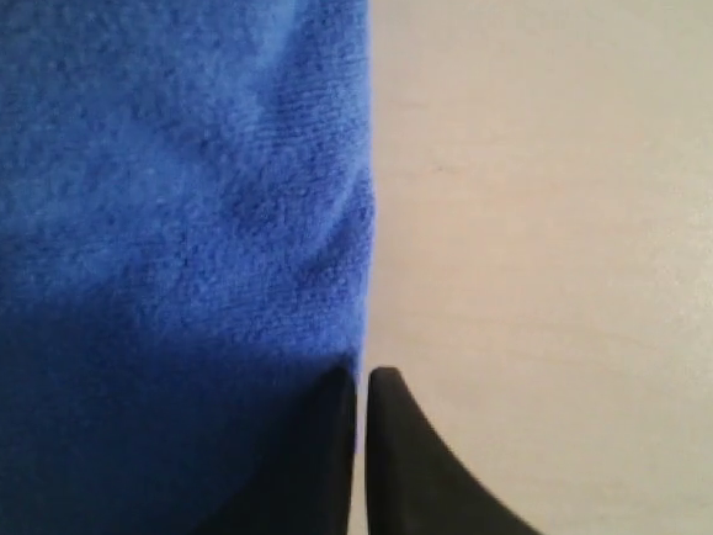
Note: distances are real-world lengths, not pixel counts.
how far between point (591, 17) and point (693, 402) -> 101 mm
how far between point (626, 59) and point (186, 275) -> 99 mm
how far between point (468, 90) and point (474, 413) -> 76 mm
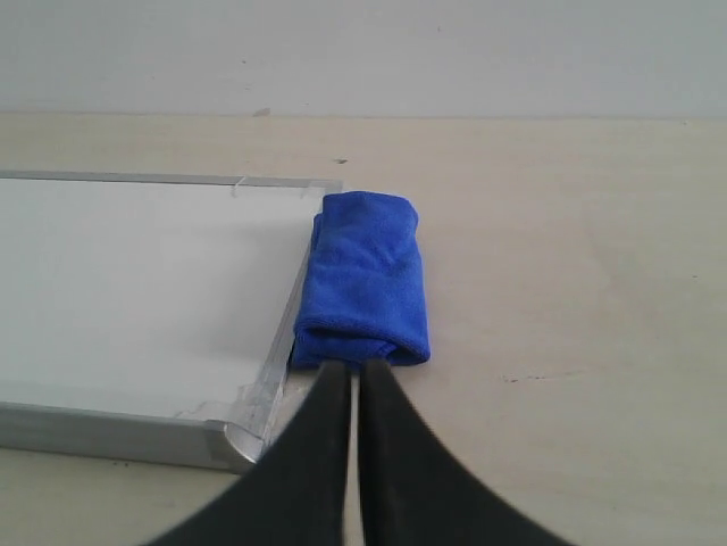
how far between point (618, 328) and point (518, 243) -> 107 mm
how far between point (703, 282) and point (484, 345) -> 173 mm
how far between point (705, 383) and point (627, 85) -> 389 mm
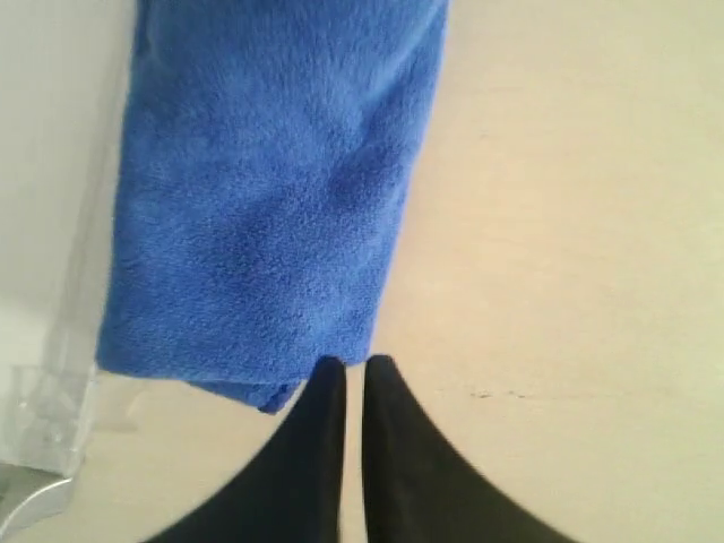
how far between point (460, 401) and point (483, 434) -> 18 mm
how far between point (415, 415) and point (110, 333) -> 106 mm
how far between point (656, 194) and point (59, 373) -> 218 mm
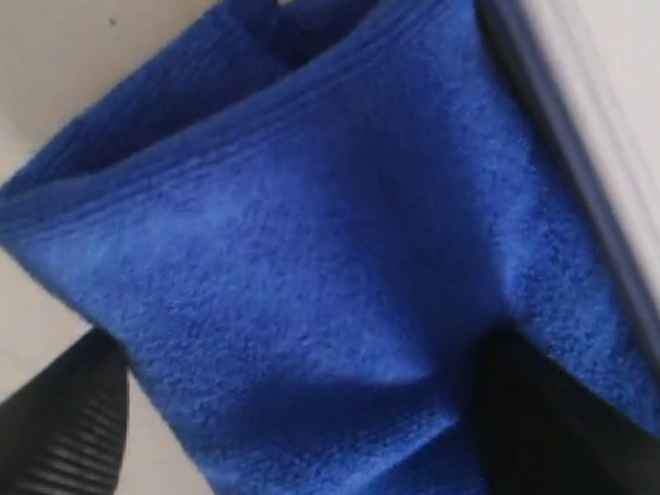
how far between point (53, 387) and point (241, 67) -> 51 mm
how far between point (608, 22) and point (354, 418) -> 79 mm
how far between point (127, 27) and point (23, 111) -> 26 mm
